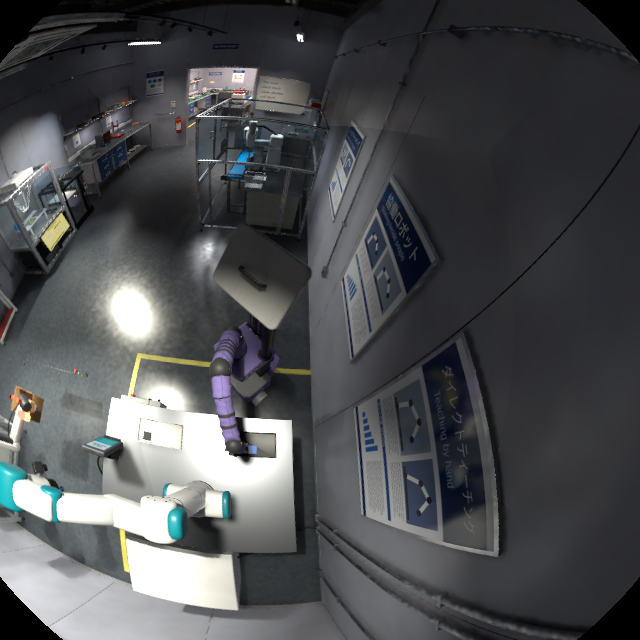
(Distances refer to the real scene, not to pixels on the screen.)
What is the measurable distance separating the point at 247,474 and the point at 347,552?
81.3 centimetres

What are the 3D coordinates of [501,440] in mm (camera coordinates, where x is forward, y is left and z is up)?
(419, -423, -281)

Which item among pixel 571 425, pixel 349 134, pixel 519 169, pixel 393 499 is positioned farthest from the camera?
pixel 349 134

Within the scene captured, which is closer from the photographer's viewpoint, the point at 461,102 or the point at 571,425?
the point at 571,425

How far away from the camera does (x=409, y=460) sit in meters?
0.73

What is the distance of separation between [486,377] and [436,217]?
55.3cm

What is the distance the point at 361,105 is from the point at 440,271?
6.157ft

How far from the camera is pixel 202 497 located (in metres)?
0.82

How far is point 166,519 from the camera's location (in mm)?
441

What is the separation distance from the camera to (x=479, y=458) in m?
0.45

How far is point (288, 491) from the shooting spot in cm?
114.7

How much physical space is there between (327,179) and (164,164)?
4311 millimetres

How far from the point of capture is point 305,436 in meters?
2.12

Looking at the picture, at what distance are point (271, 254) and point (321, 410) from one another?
5.142 ft

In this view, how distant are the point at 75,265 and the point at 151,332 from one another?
2006 millimetres

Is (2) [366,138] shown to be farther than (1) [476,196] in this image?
Yes

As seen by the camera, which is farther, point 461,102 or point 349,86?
point 349,86

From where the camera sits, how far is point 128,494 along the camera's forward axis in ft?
2.80

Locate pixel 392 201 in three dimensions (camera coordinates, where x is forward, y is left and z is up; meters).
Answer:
(1.033, -0.339, 0.554)

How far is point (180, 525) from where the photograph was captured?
1.465ft

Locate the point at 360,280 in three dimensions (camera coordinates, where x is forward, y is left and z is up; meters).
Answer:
(1.369, -0.228, 0.222)

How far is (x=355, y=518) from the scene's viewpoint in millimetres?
1049

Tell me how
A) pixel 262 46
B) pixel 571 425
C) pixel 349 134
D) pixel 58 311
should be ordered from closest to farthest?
pixel 571 425
pixel 349 134
pixel 58 311
pixel 262 46
